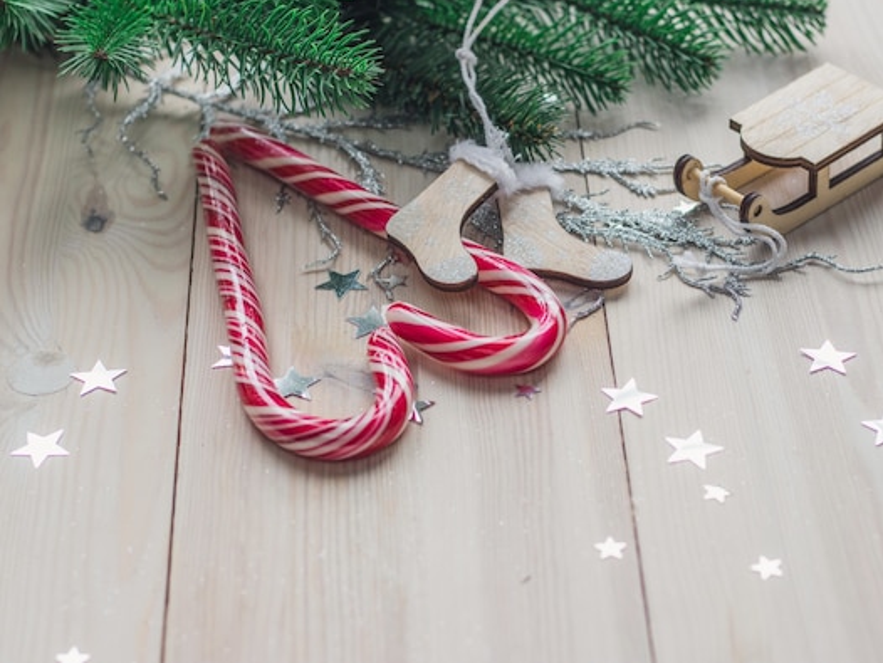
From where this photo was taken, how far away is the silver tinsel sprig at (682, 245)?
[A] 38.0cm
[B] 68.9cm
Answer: B
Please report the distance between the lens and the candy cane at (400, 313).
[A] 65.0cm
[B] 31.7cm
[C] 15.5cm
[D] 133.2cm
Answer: A
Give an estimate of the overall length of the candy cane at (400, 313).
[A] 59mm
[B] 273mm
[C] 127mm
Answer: C
